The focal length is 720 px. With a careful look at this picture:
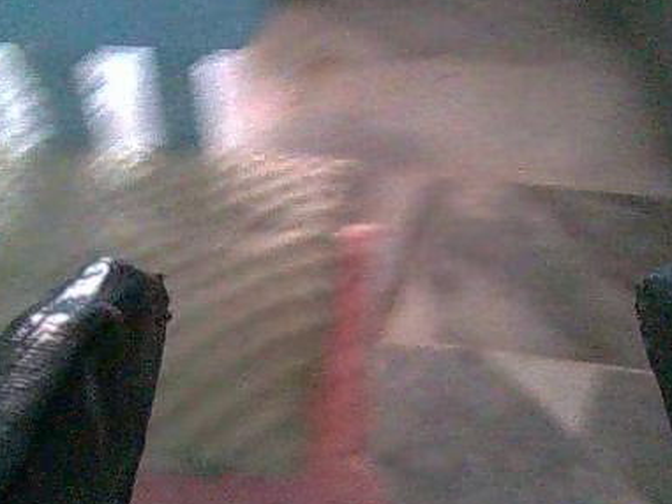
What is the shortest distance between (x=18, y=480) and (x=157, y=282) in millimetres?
42

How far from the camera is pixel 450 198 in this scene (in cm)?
99.9

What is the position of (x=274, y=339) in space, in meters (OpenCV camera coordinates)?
(-0.033, 0.046, 0.380)

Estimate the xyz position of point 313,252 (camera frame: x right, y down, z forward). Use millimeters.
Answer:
(-14, 0, 429)

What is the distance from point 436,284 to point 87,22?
55.5 cm

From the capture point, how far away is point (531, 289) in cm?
89.4

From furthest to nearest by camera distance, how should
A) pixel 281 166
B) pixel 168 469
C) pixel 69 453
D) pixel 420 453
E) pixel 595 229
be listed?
pixel 595 229, pixel 420 453, pixel 281 166, pixel 168 469, pixel 69 453

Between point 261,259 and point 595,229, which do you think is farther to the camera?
point 595,229

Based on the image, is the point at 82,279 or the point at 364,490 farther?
the point at 364,490

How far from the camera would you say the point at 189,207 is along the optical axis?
18.13 inches

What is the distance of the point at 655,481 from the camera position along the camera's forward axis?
2.420 ft

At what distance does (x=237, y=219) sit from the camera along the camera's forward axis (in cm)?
45.2

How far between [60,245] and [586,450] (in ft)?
1.931

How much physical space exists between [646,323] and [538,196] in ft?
3.043

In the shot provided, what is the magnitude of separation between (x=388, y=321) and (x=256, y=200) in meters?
0.437

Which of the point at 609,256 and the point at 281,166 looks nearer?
the point at 281,166

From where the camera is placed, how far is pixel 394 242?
951mm

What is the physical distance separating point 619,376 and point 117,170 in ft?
2.002

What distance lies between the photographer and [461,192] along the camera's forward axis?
100.5 cm

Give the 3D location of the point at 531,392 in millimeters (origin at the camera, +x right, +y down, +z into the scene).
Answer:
(222, 159, 811)

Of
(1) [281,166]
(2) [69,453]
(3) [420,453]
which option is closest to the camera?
(2) [69,453]

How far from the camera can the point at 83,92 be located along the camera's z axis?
1.718 ft

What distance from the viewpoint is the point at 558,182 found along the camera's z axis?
100.9 cm
